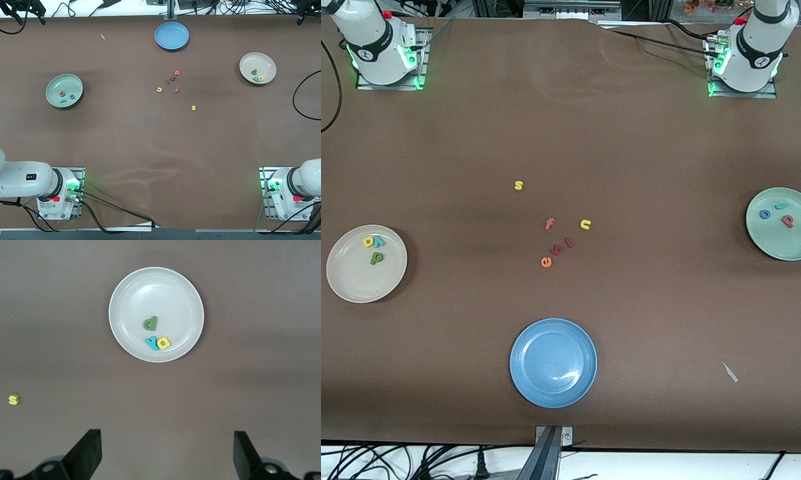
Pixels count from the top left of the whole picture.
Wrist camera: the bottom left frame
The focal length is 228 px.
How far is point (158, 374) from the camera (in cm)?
53.4
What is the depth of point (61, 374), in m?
0.541
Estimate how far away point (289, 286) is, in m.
0.469
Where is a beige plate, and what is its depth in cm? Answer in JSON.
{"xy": [135, 299], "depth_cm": 48.0}
